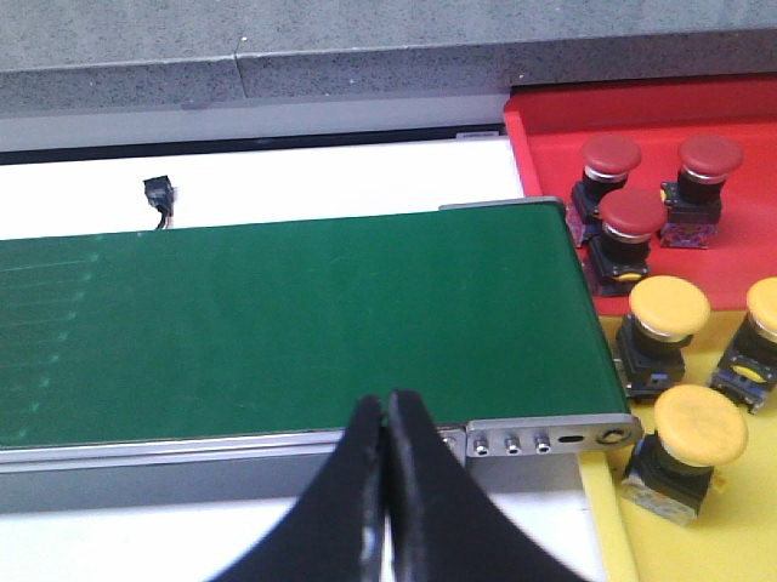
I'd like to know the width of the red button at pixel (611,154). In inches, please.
1.4
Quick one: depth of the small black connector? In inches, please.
19.6
